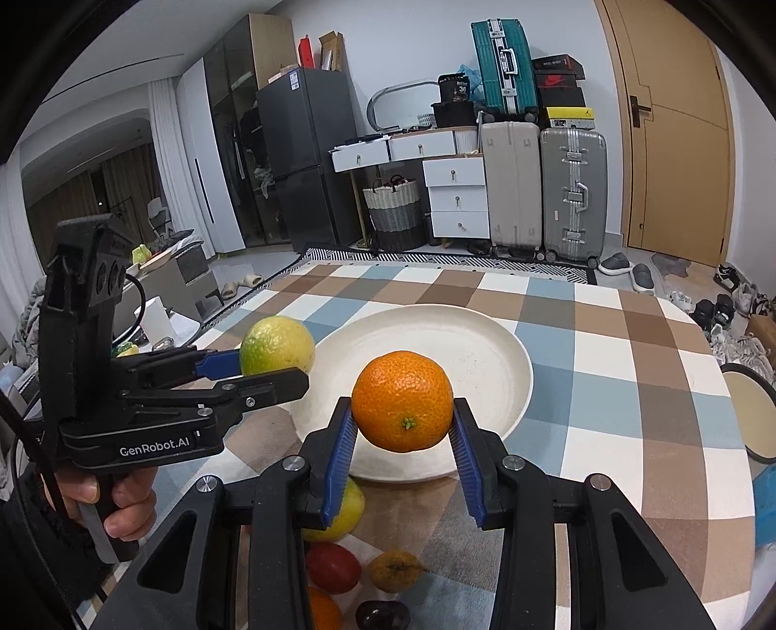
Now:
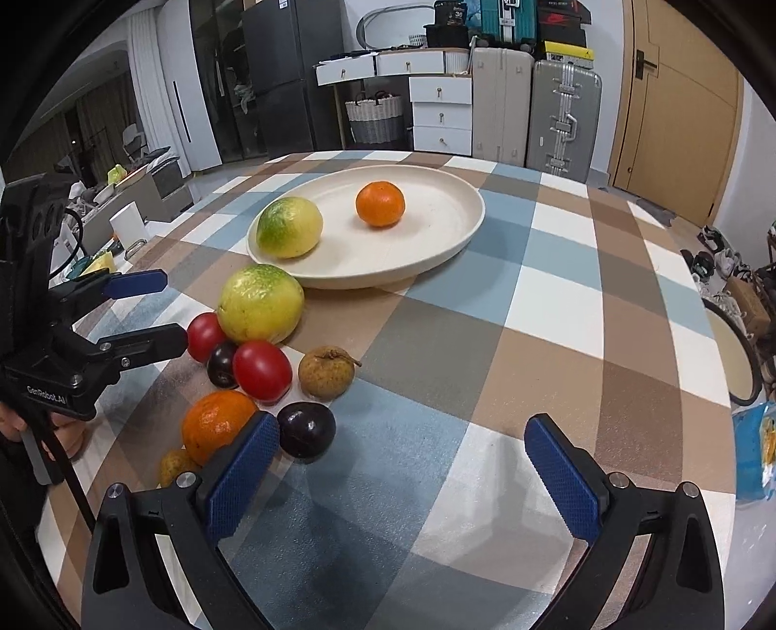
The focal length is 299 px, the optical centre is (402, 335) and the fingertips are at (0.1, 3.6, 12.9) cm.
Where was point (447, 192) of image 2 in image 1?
[489, 339]
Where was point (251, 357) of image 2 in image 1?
[326, 561]
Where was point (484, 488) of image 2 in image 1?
out of view
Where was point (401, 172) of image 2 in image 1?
[439, 312]
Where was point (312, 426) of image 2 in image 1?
[393, 623]
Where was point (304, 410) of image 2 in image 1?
[379, 608]
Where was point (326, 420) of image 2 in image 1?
[401, 613]
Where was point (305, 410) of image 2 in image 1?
[380, 608]
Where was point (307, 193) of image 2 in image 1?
[345, 337]
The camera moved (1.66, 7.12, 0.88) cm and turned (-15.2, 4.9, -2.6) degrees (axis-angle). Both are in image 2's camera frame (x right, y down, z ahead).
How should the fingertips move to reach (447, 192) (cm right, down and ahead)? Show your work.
Match in image 1: (489, 339)
Lens distortion: too large to triangulate
Depth by eye ≈ 25.8 cm
Right of the camera ≈ 4.3 cm
Down from the camera ≈ -13.6 cm
From the fingertips = (right, down, depth) - fingertips = (4.3, -13.6, 25.8) - (0.1, 3.6, 12.9) = (4.2, -17.2, 12.9) cm
Between the fingers? no
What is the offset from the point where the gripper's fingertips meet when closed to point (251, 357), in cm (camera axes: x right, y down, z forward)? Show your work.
Match in image 1: (326, 561)
Lens distortion: too large to triangulate
Depth by eye ≈ 12.9 cm
Right of the camera ≈ -7.2 cm
Down from the camera ≈ 1.1 cm
From the fingertips = (right, down, depth) - fingertips = (-7.2, 1.1, 12.9) - (0.1, 3.6, 12.9) = (-7.3, -2.5, 0.0) cm
Between the fingers? no
